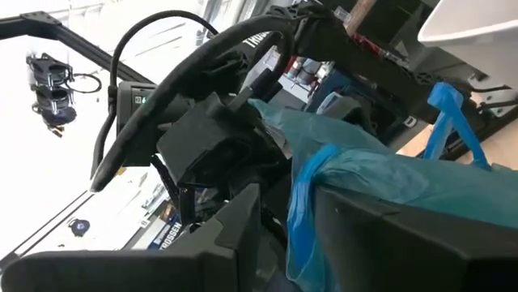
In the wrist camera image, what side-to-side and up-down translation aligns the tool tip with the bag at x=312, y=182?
10 mm right, then 8 mm up
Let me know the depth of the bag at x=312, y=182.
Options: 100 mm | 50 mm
100 mm
